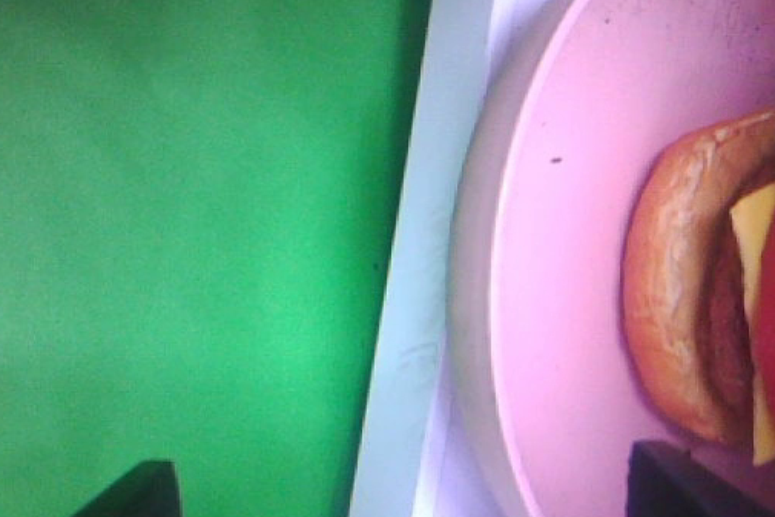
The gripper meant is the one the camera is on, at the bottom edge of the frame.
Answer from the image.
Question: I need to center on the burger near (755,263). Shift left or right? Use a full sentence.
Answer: To center on the burger near (755,263), the arm must translate right.

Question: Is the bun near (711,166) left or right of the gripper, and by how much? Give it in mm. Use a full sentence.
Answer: The side-to-side move that centers the gripper on the bun near (711,166) is 91 mm right.

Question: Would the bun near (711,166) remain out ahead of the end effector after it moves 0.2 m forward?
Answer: no

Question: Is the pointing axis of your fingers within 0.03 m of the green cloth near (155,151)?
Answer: no

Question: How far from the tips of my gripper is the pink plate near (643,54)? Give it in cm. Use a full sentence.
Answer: The Euclidean distance from the gripper fingertips to the pink plate near (643,54) is 16.1 cm.

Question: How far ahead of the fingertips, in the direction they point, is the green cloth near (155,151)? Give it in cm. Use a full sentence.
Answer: The green cloth near (155,151) lies ahead of the gripper tips, along the gripper axis, by 9.8 cm.

